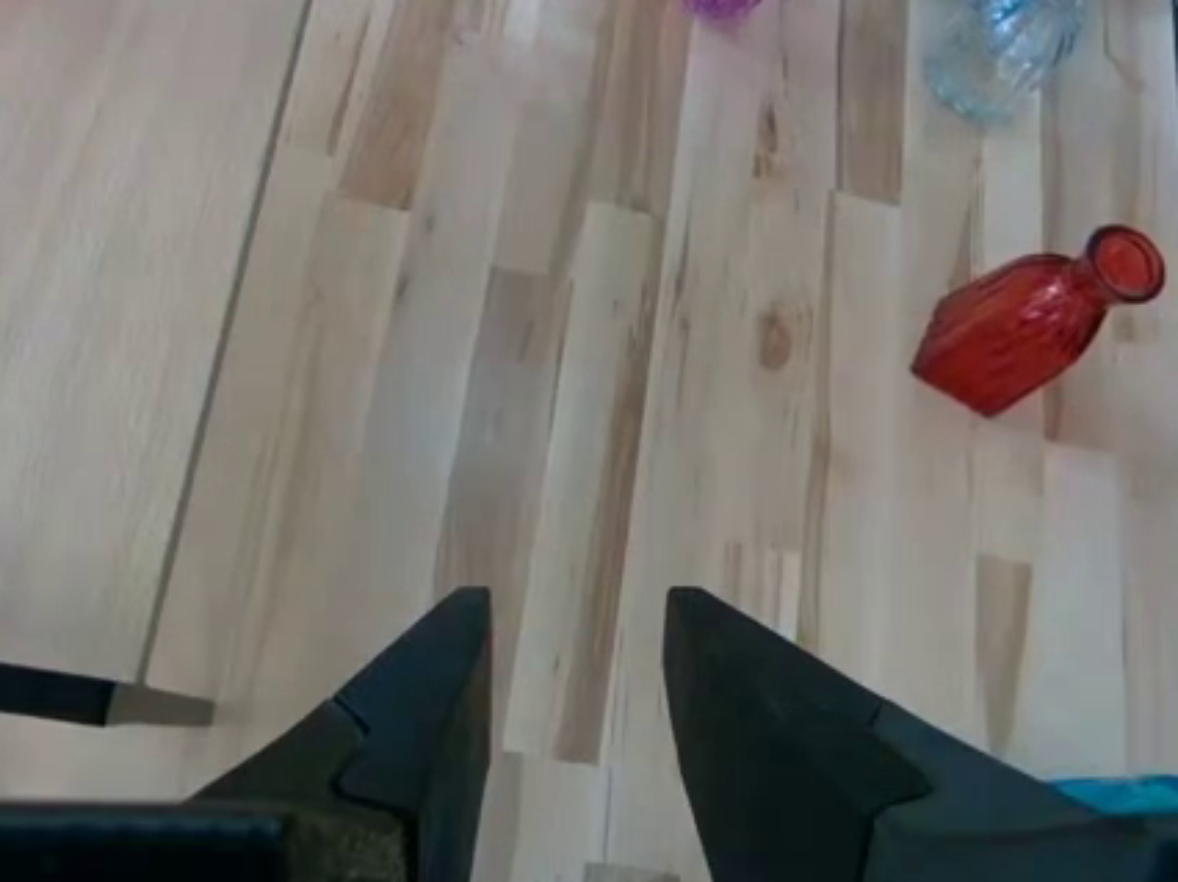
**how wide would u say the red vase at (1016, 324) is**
55 mm

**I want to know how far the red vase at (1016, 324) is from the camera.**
425 mm

